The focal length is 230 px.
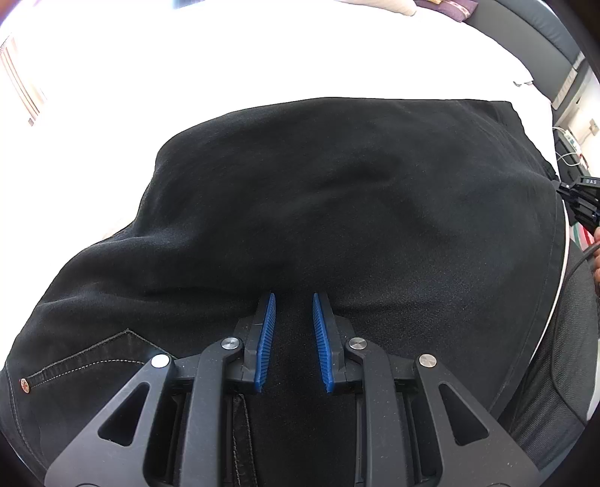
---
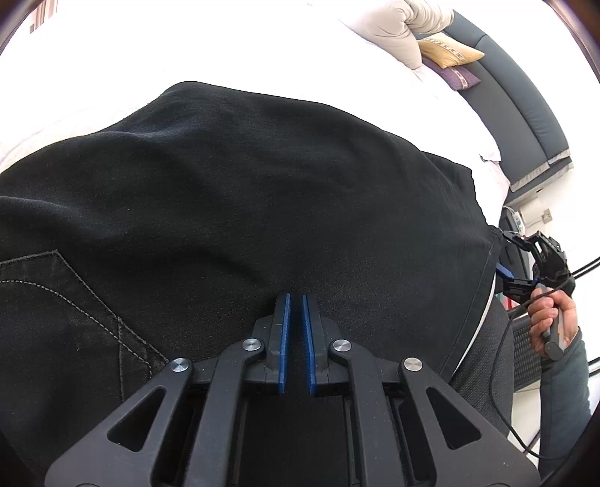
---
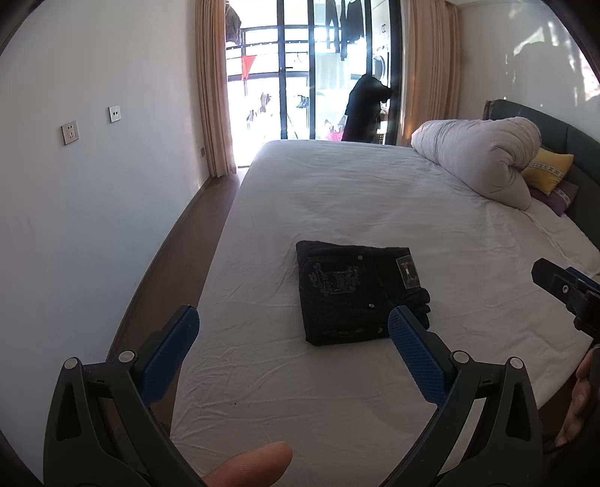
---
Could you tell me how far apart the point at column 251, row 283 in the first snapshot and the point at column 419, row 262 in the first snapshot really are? approximately 10.1 cm
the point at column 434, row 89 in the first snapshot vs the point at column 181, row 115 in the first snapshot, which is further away the point at column 434, row 89 in the first snapshot
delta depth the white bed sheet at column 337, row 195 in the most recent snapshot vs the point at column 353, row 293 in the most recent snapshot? approximately 41.7 cm
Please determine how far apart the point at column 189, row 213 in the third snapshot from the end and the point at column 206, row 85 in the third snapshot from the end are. approximately 16.3 cm
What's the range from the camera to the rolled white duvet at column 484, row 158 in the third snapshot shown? approximately 85.3 cm
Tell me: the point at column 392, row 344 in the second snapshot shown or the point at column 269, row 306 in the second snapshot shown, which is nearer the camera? the point at column 269, row 306 in the second snapshot shown
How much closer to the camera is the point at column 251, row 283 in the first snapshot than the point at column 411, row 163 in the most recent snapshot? 117.0 cm
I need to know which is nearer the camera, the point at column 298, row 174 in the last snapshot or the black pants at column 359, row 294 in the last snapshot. the black pants at column 359, row 294 in the last snapshot
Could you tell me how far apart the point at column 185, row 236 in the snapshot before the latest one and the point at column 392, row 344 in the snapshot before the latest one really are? approximately 15.0 cm
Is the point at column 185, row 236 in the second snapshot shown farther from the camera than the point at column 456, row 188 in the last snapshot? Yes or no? no
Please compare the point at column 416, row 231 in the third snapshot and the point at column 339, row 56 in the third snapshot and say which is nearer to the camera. the point at column 416, row 231 in the third snapshot
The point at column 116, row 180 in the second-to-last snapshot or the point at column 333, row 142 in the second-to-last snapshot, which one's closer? the point at column 116, row 180 in the second-to-last snapshot
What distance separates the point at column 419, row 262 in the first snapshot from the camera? approximately 12.8 cm
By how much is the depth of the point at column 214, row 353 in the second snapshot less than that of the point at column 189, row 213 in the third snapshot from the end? 2.8 cm
